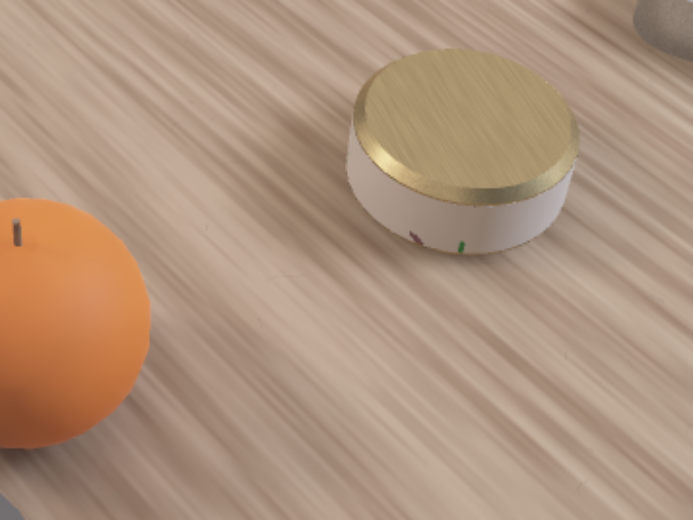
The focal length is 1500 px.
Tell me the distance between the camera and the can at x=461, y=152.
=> 55.1cm.
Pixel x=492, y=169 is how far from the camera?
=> 54.6cm.
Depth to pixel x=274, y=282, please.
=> 54.6cm.
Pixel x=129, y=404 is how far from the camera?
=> 50.3cm.
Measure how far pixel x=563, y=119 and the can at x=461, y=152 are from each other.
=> 4.5cm.
